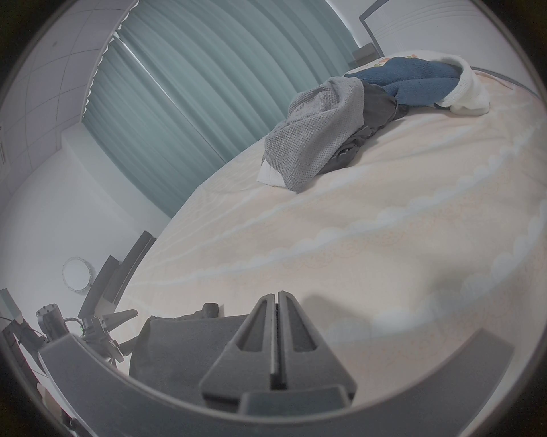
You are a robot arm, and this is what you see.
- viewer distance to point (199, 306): 6.4 inches
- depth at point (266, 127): 50.5 inches
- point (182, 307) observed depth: 7.2 inches
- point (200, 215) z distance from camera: 18.4 inches
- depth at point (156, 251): 24.5 inches
